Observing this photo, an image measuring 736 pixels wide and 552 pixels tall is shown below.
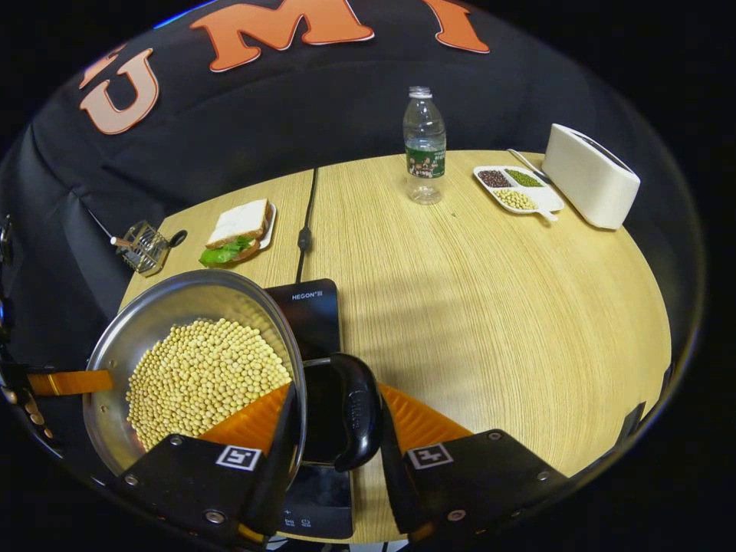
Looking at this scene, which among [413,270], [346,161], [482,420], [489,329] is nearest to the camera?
[482,420]

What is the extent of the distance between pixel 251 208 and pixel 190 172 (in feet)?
1.161

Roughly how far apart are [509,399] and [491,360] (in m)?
0.055

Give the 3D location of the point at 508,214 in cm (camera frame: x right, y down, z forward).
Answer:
(24.2, -11.7, 35.7)

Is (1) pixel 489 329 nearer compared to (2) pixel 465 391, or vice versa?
(2) pixel 465 391

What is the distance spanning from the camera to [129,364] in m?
0.156

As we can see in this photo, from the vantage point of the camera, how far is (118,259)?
515mm

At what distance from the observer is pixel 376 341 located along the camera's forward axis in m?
0.261

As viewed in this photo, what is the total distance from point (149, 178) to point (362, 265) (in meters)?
0.710

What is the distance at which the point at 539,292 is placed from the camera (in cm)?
26.6

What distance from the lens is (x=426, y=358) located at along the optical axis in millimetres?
242

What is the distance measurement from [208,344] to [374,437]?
0.609 ft

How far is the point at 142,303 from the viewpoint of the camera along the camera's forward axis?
173mm

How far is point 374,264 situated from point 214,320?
0.693 feet

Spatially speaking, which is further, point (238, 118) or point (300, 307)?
point (238, 118)

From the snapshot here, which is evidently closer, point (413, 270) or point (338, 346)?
point (338, 346)

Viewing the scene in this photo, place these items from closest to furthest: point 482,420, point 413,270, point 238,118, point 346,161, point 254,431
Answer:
point 254,431, point 482,420, point 413,270, point 238,118, point 346,161

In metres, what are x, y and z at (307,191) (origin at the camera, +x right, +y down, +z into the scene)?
(-0.117, -0.195, 0.459)

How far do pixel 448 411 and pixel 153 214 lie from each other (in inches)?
38.06

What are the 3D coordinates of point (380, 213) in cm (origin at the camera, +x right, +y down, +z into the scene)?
(2.3, -11.5, 39.0)

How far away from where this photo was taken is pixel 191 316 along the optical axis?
0.200m

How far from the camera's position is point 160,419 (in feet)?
0.417

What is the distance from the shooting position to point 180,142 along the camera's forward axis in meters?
0.396
